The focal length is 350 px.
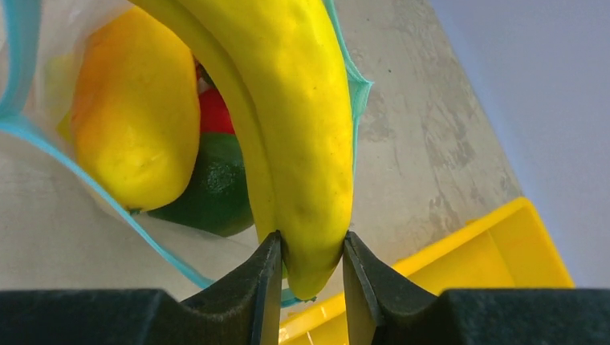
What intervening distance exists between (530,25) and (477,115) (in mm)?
144

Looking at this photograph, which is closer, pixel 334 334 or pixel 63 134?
pixel 63 134

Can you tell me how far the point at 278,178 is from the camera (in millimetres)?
125

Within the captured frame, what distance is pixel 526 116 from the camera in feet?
1.69

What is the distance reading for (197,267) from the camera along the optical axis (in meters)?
0.26

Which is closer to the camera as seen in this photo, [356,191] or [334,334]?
[334,334]

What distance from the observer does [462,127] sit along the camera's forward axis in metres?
0.49

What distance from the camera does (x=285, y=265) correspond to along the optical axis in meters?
0.14

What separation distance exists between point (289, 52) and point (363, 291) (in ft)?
0.23

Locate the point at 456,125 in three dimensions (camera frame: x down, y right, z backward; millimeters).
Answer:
(-67, 215, -485)

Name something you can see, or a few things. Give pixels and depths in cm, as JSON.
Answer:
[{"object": "banana", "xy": [296, 100], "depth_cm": 10.9}]

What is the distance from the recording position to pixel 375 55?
457 millimetres

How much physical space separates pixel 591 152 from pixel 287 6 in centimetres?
52.8

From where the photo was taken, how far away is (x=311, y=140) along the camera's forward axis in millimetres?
114

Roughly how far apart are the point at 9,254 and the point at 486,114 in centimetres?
58.6

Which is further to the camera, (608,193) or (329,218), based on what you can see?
(608,193)

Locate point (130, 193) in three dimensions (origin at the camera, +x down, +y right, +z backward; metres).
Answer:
(0.010, -0.085, -0.171)

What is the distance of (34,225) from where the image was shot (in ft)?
0.73
